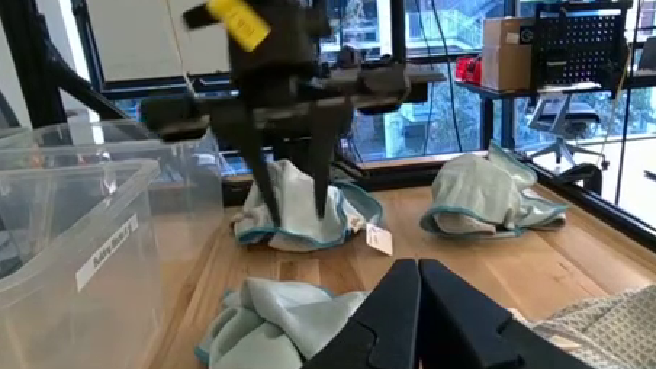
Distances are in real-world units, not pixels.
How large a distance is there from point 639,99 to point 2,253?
4224 mm

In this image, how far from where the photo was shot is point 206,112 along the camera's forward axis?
0.33 m

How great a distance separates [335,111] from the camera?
326mm

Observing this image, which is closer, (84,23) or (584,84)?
(584,84)

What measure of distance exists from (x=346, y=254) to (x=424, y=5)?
3.48 m

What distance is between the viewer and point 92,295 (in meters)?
0.31

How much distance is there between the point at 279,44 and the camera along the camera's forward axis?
0.28m

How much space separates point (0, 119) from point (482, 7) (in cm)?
322.2

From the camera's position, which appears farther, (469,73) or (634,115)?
(634,115)

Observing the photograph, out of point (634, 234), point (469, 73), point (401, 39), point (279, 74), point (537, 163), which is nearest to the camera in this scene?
point (279, 74)

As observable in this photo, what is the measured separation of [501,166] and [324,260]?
10.27 inches

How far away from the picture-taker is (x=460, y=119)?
3319 mm

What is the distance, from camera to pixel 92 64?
345.2 cm

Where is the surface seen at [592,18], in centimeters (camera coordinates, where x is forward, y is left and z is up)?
(222.6, -131.8, 83.0)

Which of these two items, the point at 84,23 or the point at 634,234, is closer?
the point at 634,234

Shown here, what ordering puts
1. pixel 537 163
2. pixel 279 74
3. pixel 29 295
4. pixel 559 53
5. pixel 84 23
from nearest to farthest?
pixel 29 295, pixel 279 74, pixel 537 163, pixel 559 53, pixel 84 23

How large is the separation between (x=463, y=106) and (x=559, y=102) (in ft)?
2.49

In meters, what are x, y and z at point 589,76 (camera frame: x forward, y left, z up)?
(2.321, -1.361, 0.564)

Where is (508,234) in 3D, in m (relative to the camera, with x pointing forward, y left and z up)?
(0.550, -0.220, -0.061)

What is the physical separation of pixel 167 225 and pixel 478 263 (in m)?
0.37

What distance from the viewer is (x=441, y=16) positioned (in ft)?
11.94

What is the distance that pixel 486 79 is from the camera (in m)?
2.66

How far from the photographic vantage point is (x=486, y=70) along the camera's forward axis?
2.65 m
